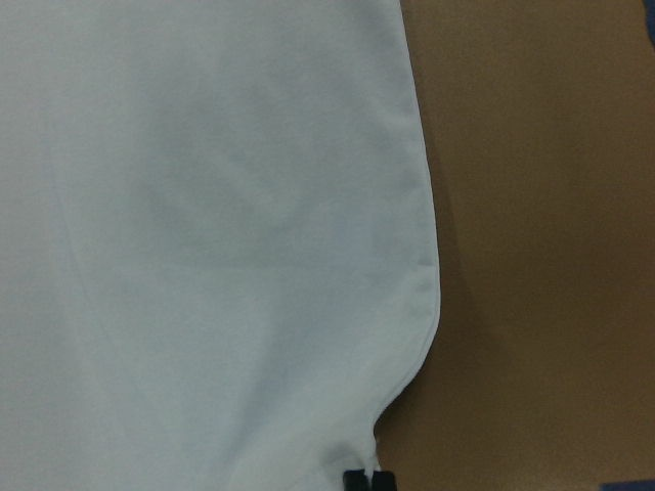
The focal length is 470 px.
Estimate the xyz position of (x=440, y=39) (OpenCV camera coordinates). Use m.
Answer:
(0.055, -0.100, 0.231)

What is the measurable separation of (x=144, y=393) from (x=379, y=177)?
162 millimetres

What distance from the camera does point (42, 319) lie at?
0.829 ft

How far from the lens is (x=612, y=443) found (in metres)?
0.213

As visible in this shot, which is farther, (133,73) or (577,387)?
(133,73)

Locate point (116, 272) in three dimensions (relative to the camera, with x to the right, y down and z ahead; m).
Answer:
(-0.111, 0.015, 0.248)

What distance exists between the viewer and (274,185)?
0.239 meters

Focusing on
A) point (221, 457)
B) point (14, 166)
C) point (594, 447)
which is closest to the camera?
point (594, 447)

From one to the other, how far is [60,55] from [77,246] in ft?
0.343

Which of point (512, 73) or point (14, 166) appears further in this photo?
point (14, 166)

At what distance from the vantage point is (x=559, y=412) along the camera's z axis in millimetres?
216

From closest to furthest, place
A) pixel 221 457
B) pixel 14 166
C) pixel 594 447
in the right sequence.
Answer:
pixel 594 447 → pixel 221 457 → pixel 14 166

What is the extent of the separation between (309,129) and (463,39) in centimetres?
8.6

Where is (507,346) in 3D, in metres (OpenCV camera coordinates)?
(0.083, 0.048, 0.221)

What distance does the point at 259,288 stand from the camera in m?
0.237

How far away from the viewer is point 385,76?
0.233 m

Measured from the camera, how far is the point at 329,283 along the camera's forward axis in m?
0.232

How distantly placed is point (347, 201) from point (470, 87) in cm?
8.0

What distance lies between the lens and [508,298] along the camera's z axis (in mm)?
222

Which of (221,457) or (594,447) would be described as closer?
(594,447)

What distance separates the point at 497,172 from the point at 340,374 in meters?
0.123

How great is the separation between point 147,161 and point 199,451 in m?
0.151

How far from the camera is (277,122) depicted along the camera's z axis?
0.788 ft
